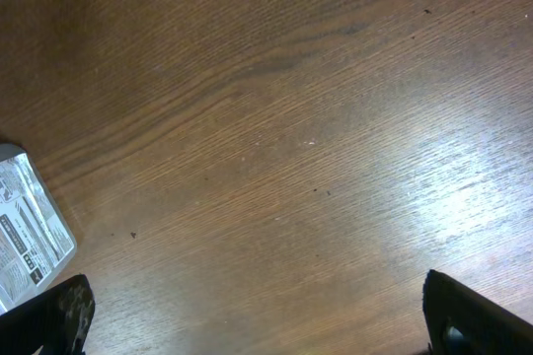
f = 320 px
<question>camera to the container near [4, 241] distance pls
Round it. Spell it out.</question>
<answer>Twenty-one centimetres</answer>
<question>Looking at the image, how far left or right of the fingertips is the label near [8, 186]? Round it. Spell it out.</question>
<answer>Left: seventeen centimetres</answer>
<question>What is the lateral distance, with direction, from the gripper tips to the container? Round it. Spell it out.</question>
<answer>Left: sixteen centimetres</answer>
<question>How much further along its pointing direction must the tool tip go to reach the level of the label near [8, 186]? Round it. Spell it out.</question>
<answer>Thirteen centimetres</answer>
